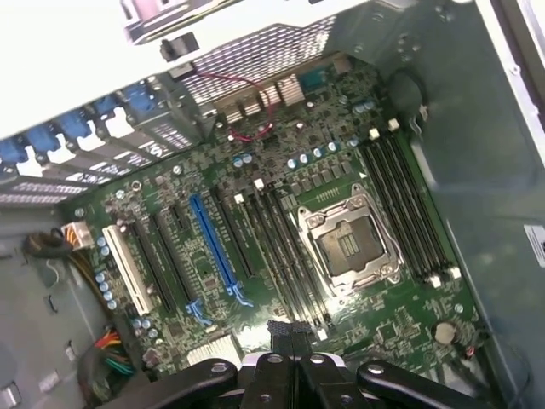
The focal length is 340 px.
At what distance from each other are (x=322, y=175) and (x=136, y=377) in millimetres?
241

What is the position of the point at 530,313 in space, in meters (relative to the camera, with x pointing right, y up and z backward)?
(0.199, -0.081, -0.255)

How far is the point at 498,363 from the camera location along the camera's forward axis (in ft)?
1.087

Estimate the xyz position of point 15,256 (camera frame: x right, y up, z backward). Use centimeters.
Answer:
(-18.9, -3.6, -24.5)

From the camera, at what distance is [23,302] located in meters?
0.235

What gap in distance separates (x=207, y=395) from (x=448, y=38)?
243 millimetres

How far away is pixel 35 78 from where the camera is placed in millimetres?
321

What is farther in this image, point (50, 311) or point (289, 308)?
point (289, 308)

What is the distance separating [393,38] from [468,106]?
0.070 metres

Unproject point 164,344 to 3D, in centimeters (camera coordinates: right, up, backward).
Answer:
(-10.3, -13.1, -31.9)

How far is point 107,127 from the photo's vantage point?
21.0 cm

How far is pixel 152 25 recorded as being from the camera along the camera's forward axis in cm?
25.8

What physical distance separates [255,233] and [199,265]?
0.061m

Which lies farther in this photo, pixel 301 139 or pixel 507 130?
pixel 301 139

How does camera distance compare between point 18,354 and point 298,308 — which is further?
point 298,308

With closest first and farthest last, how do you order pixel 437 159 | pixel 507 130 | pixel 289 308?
pixel 507 130
pixel 437 159
pixel 289 308

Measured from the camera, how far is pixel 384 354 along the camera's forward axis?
32.3cm

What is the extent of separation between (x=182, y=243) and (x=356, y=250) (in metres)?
0.166

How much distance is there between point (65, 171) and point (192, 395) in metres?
0.215

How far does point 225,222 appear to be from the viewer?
311 mm

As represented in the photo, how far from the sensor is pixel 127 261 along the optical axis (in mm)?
305

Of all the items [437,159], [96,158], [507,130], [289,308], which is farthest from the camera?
[289,308]

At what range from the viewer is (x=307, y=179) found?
0.317m
